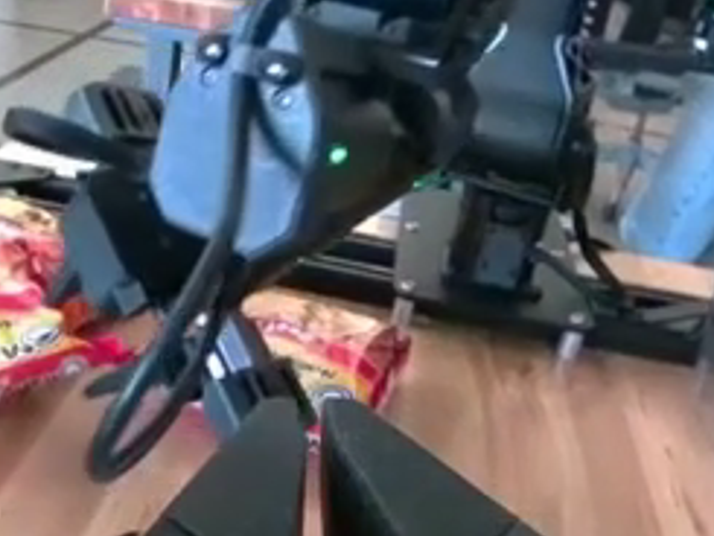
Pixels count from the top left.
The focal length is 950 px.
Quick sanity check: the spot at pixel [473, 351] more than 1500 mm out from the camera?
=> no
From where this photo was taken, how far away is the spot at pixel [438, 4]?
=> 331 mm
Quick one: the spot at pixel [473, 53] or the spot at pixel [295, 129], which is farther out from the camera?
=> the spot at pixel [473, 53]
